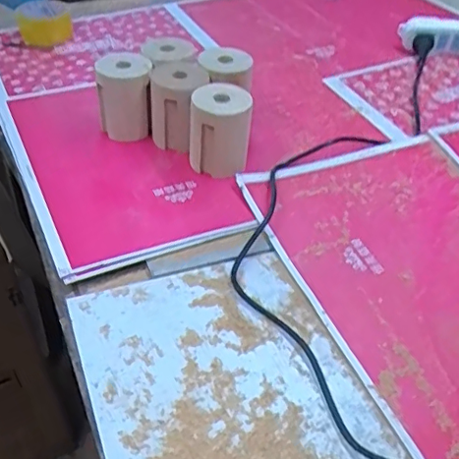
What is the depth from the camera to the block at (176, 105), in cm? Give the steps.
Edges: (180, 60), (180, 152)
Actual size parallel to the image plane: about 12.9 cm
Size in the image = 152 - 60 = 92 px
Focal length: about 560 px
Distance = focal length * actual size / size in the image = 560 * 12.9 / 92 = 78.5 cm
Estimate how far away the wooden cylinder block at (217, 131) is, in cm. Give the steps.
Edges: (222, 83), (219, 178)
Actual size parallel to the image plane: about 12.8 cm
Size in the image = sqrt((222 - 219)^2 + (178 - 83)^2) = 95 px
Distance = focal length * actual size / size in the image = 560 * 12.8 / 95 = 75.5 cm
